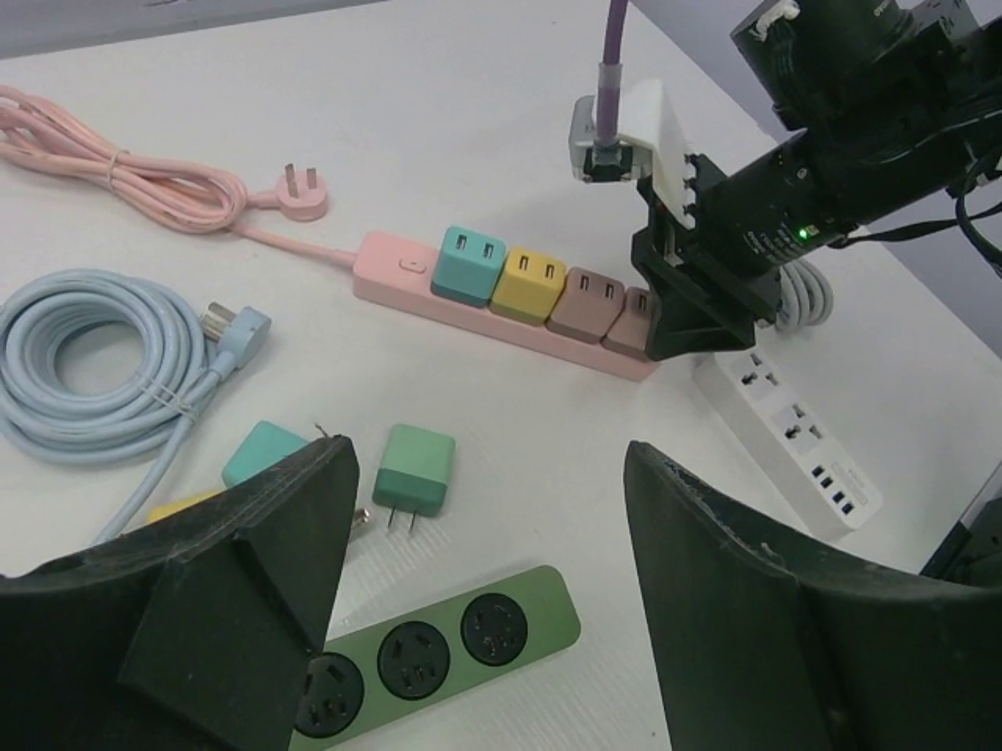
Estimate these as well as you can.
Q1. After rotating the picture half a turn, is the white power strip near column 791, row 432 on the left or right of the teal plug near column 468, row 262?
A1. Left

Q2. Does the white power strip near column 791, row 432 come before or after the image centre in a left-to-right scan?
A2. After

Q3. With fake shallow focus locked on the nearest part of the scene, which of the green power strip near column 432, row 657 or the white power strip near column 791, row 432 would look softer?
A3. The white power strip

